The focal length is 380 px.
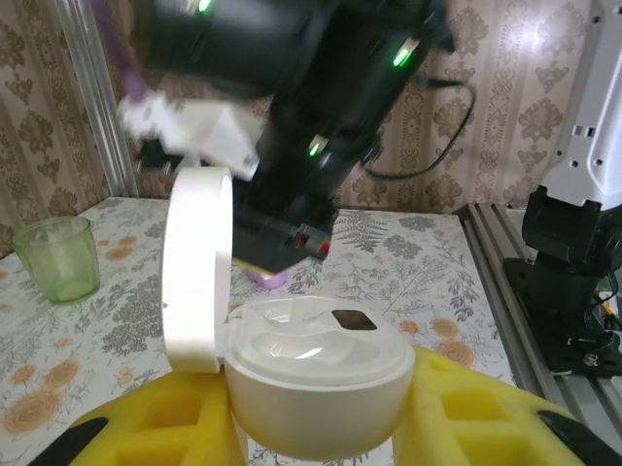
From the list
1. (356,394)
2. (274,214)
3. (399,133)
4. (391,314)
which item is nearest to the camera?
(356,394)

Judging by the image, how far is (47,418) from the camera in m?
0.33

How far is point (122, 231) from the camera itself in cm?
65.1

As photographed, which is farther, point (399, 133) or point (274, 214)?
point (399, 133)

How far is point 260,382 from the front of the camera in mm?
63

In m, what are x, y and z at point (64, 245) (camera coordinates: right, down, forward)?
(-0.287, 0.013, 0.431)

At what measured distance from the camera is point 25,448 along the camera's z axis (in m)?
0.31

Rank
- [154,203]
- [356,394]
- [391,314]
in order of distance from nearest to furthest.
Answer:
[356,394] < [391,314] < [154,203]

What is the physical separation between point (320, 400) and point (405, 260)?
50.5cm

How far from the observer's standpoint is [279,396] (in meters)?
0.06

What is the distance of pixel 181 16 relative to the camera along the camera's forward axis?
0.12 metres

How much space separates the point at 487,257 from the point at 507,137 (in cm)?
24.1

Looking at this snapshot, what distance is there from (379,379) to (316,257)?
0.16 m

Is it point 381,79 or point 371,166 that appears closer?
point 381,79

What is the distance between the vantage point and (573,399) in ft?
1.10

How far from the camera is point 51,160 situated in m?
0.68

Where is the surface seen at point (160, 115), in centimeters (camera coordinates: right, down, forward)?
(-8.9, -6.8, 21.7)

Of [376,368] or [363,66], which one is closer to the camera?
[376,368]

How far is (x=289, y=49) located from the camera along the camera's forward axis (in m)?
0.14

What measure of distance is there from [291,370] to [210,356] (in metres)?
0.01

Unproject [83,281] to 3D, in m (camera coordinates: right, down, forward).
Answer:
(-0.288, 0.059, 0.467)

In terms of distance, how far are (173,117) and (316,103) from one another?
92 millimetres

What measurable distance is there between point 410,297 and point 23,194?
0.64 m
